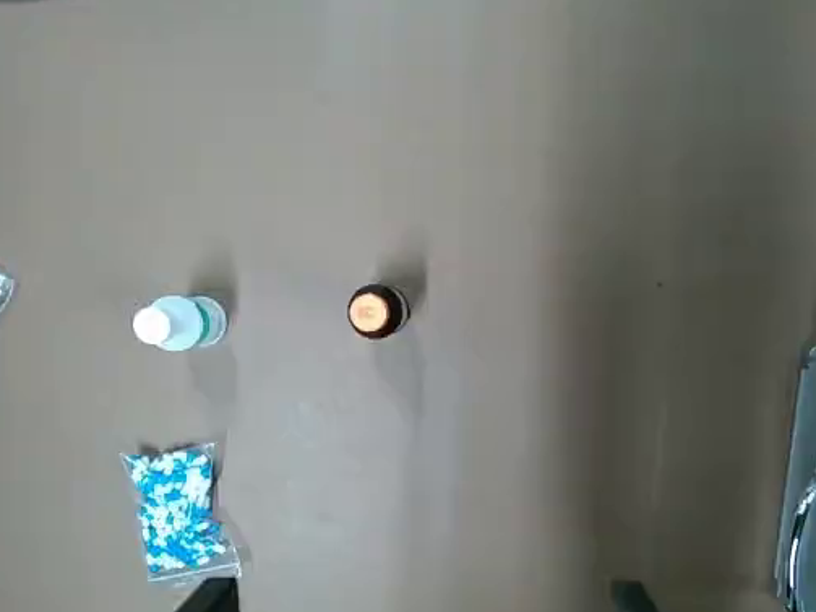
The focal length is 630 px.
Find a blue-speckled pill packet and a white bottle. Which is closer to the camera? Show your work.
Blue-speckled pill packet: pixel (187, 546), depth ≈ 60.4 cm
White bottle: pixel (176, 323), depth ≈ 50.0 cm
Depths: 50.0 < 60.4
Closer: white bottle
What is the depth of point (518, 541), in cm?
60.7
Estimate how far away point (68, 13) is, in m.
0.550
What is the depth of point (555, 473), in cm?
59.8
